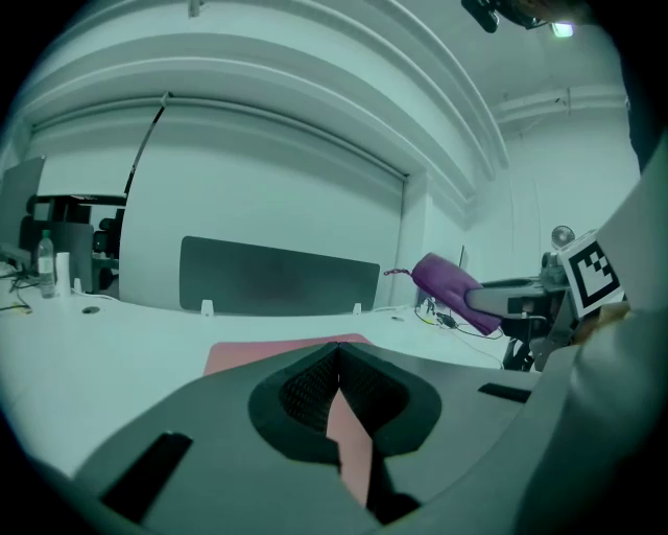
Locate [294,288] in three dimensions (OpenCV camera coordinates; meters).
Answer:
(-0.147, 0.081, 0.558)

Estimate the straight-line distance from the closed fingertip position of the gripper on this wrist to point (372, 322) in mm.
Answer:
580

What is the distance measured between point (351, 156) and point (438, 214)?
86.2 centimetres

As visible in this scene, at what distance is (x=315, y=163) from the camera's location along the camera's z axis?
0.816 metres

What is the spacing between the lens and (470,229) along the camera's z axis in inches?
59.61

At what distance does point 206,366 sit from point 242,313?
26.6cm

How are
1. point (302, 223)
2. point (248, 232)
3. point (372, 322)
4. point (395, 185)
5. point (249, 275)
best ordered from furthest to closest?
point (395, 185) → point (302, 223) → point (248, 232) → point (372, 322) → point (249, 275)

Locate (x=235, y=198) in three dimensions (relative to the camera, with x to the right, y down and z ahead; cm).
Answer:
(-47.9, -32.9, 64.5)

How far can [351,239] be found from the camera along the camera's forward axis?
38.65 inches

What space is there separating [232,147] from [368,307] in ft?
3.485

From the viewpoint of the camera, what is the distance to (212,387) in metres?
0.047

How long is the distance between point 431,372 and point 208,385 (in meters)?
0.104

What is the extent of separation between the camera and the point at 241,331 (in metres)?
0.394

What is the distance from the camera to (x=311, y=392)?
2.84 inches

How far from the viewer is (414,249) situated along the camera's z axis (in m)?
1.073

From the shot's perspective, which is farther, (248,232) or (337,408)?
(248,232)

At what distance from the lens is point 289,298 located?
1.813ft

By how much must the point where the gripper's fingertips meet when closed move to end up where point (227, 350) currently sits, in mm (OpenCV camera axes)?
(-257, 140, 185)

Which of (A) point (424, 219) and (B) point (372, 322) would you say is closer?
(B) point (372, 322)

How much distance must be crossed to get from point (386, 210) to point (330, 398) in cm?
120.3

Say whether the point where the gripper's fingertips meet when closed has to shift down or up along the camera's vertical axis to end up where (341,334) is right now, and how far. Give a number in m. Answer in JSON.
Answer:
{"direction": "down", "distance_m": 0.170}

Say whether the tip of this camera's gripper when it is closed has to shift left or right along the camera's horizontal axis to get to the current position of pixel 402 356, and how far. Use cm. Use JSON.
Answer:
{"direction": "right", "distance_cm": 3.1}

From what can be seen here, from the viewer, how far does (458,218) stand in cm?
140.4

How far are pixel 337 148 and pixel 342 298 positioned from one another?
0.910 metres

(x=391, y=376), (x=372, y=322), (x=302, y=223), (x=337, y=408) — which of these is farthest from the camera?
(x=302, y=223)

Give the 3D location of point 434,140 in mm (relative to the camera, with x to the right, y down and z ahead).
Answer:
(761, -969, 897)

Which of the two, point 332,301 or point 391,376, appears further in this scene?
point 332,301
